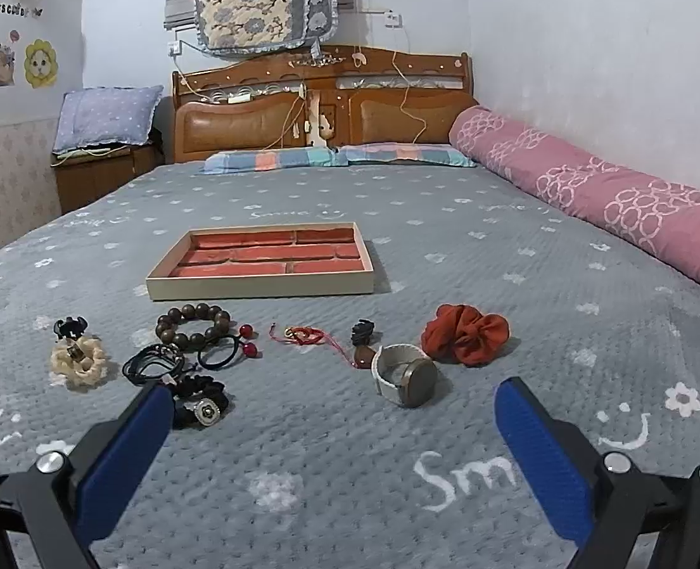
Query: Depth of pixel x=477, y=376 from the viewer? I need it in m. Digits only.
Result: 0.362
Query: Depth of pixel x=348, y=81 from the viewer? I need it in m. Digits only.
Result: 2.049
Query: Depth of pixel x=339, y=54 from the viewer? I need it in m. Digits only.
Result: 1.979
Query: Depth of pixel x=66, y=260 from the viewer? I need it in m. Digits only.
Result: 0.665
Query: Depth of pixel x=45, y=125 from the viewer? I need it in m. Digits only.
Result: 1.616
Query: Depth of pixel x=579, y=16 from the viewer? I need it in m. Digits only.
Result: 0.969
